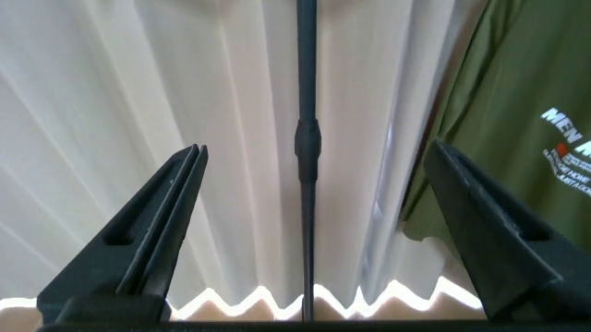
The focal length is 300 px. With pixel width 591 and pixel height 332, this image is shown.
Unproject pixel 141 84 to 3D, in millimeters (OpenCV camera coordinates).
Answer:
(-243, -132, 481)

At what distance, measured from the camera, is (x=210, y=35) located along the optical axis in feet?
1.474

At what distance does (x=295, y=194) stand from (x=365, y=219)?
0.552ft

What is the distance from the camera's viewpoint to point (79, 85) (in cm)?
49.5

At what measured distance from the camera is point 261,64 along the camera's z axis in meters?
0.450

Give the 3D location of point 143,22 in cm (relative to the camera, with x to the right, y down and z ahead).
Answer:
(-20.3, -19.6, 40.5)

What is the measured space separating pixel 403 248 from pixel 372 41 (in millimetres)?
598

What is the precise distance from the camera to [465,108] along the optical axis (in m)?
0.483

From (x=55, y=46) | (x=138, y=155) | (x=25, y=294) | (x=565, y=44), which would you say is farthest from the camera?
(x=25, y=294)

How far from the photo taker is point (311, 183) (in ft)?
1.267

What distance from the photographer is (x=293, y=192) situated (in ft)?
2.161

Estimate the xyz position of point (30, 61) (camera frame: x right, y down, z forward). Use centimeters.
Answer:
(-40.8, -16.3, 46.0)

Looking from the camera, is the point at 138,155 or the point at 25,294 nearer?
the point at 138,155

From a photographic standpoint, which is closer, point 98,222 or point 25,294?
point 98,222

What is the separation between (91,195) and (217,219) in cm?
27.5

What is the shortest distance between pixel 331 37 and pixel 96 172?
534 millimetres

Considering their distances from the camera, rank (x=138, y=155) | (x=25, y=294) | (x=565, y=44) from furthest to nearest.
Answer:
(x=25, y=294)
(x=138, y=155)
(x=565, y=44)

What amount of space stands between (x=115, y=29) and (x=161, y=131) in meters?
0.177

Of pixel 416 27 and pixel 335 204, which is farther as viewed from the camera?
pixel 335 204

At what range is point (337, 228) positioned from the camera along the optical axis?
74.1 centimetres

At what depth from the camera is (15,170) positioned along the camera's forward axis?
61.2 cm

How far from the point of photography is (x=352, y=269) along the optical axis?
0.821 m

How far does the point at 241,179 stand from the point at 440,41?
1.449 ft
